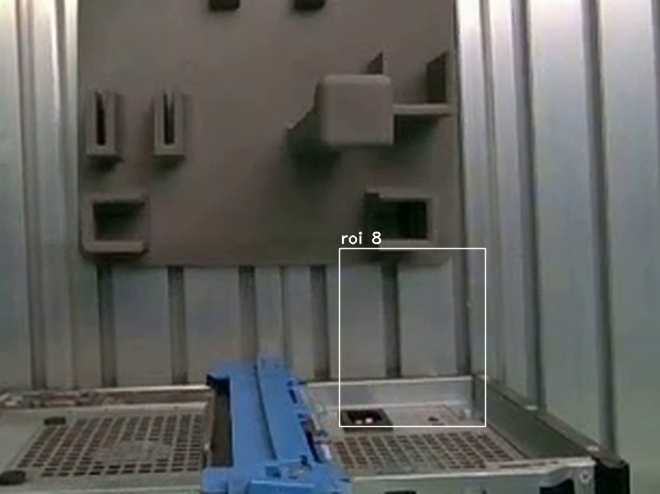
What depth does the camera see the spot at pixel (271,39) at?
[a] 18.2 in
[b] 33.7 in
a
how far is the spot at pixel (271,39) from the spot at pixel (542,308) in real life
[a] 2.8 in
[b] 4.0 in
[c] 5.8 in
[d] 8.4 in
d
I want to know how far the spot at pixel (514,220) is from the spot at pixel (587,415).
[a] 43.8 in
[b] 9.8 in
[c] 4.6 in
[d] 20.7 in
c
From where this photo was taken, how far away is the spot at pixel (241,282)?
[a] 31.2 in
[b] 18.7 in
b
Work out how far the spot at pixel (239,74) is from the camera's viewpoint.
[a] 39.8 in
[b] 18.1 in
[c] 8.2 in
b
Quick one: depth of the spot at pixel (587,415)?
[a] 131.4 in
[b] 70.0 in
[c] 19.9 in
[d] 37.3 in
c
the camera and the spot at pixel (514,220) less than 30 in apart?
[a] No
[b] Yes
b
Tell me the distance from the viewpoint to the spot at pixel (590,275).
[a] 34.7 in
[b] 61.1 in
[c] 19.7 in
c
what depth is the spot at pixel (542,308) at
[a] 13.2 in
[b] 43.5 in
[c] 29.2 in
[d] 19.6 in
d
